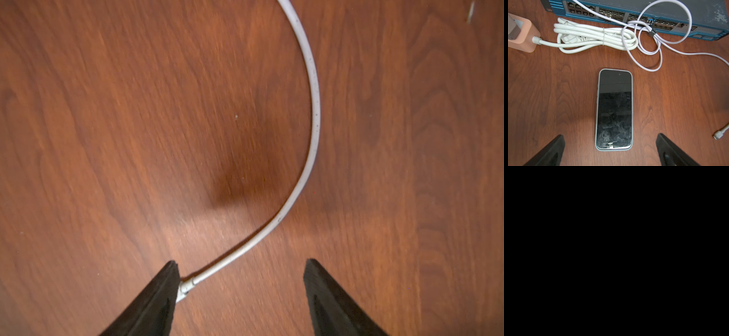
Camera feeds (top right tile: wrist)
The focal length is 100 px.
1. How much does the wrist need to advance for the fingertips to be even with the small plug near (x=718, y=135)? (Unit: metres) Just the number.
0.091
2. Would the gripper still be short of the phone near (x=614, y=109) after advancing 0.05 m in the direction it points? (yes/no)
yes
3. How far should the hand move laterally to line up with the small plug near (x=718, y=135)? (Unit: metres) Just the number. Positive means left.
-0.256
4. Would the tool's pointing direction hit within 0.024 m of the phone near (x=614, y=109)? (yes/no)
no
